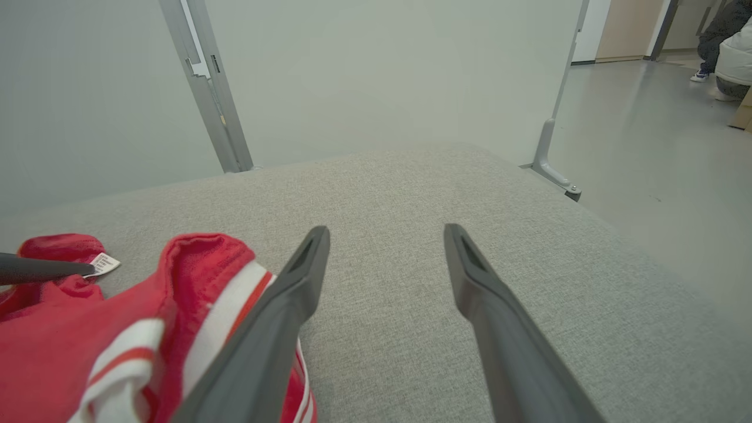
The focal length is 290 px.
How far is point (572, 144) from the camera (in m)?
1.43
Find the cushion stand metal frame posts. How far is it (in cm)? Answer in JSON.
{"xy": [205, 88], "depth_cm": 62.9}
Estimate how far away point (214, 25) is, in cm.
57.6
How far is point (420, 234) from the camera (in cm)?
29.4
